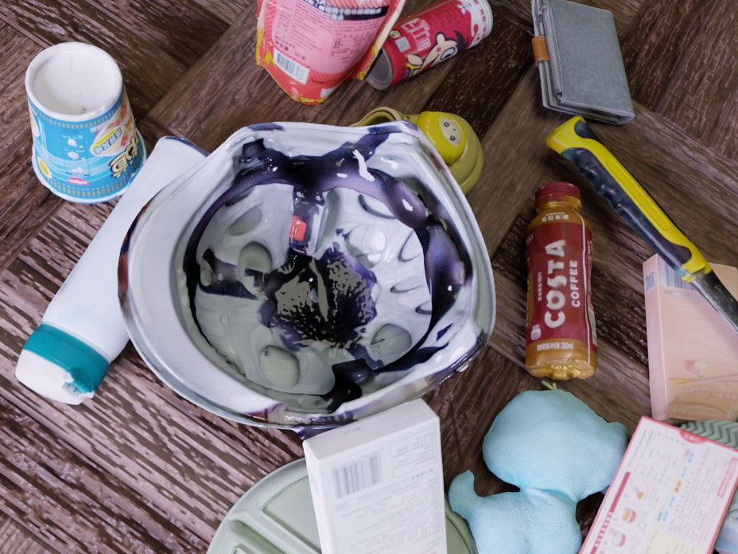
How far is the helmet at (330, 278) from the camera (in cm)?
55.3
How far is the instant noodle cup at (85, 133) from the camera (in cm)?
59.3
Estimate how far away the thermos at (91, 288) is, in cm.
57.8
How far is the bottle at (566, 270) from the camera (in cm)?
64.3
